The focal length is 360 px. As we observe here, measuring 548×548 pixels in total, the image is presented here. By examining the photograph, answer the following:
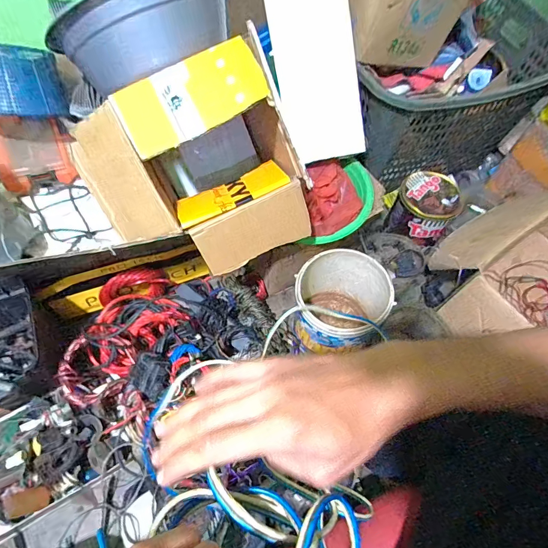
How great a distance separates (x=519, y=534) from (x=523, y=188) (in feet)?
2.790

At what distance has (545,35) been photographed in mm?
980

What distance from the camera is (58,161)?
0.748 metres

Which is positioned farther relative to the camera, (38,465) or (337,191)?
(337,191)

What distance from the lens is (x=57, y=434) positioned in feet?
2.049

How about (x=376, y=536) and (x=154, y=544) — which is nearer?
(x=154, y=544)

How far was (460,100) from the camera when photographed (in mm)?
927

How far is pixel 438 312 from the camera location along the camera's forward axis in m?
0.740

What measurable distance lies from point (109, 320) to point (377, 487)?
0.624 m

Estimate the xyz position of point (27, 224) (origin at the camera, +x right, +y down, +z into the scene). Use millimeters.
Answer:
(-454, -84, 670)

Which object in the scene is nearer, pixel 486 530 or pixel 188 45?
pixel 486 530

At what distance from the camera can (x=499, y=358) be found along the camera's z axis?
24.5cm

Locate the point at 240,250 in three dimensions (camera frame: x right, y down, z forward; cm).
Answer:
(-5.7, -3.3, 61.1)

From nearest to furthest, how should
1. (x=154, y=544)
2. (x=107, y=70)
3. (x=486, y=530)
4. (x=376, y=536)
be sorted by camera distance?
(x=154, y=544)
(x=486, y=530)
(x=376, y=536)
(x=107, y=70)

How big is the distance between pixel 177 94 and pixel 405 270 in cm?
57.0

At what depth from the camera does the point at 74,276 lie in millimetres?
741

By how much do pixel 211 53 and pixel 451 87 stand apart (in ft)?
2.007

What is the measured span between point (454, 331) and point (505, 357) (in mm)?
515

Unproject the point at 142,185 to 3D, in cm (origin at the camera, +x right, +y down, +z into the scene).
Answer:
(-19.8, -12.5, 55.4)

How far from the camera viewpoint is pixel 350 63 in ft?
2.437

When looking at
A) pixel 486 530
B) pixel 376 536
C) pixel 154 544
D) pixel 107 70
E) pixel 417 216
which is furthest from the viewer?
pixel 417 216

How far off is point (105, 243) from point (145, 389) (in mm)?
292

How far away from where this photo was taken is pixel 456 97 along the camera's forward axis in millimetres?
924
